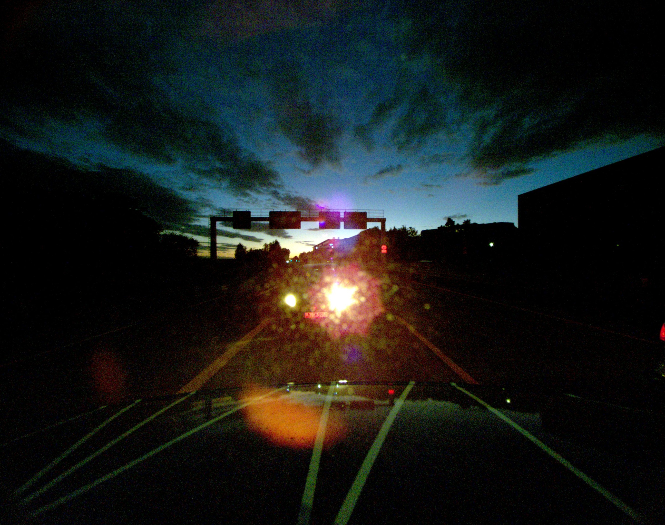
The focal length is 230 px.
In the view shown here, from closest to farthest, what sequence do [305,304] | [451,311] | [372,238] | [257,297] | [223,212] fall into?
[305,304], [451,311], [257,297], [223,212], [372,238]

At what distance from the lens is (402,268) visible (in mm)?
19180

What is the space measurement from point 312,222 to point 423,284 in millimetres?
19071

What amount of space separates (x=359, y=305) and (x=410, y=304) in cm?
186

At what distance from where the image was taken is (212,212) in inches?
1131

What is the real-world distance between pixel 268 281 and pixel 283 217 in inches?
411

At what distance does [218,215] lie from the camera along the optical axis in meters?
28.8

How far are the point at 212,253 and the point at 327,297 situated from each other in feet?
91.2

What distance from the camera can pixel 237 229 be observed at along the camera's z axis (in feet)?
97.8

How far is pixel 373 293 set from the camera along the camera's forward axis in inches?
449

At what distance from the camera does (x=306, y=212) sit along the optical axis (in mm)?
29184

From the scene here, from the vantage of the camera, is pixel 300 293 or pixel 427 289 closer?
pixel 300 293

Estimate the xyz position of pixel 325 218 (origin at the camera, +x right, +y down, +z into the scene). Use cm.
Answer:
(-98, -591, 2936)

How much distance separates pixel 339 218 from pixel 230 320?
939 inches

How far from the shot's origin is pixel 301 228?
30087 mm

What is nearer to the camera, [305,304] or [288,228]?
[305,304]

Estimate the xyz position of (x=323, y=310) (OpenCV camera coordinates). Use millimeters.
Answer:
(-215, 959, 4924)

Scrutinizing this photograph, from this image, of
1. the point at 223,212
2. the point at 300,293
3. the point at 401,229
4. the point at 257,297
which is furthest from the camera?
the point at 401,229

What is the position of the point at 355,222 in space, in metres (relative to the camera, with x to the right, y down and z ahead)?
(2.86, -5.46, 30.27)

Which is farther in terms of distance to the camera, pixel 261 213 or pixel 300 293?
pixel 261 213

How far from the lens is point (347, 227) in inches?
1196

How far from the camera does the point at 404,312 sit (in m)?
7.23

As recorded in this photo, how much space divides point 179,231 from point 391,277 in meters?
23.2
